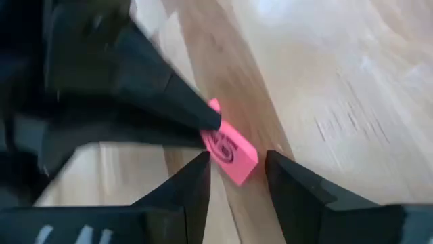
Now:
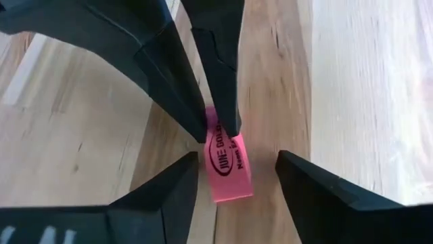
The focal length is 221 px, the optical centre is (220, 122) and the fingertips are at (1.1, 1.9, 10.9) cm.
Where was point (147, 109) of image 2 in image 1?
[162, 154]
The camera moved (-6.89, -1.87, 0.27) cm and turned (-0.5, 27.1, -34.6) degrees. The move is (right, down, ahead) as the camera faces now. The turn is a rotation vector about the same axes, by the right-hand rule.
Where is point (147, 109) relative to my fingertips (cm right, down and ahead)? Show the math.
Match in image 1: (162, 154)
Lens distortion: small
With the camera's turn undone = (162, 154) rotated by (0.5, -27.1, 34.6) degrees = (19, 74)
Disparity in x = 19 - 147 = -128 px
Pixels from centre = 19 - 220 = -201 px
Depth = (focal length × move right - pixels from centre × move ahead) / disparity = (221 × (-6.89) - (-201) × 0.27) / (-128) = (-1522.69 - (-54.27)) / (-128) = -1468.42 / (-128) = 11.5 cm
Right of the camera = (x - centre x) × depth / focal length = (147 - 220) × 11.5 / 221 = -3.8 cm
Down from the camera = (y - centre y) × depth / focal length = (109 - 122) × 11.5 / 221 = -0.7 cm
Offset = (right, down, depth) - fingertips = (-3.8, -0.7, 11.5) - (1.1, 1.9, 10.9) = (-4.9, -2.6, 0.6) cm
Between the fingers? no
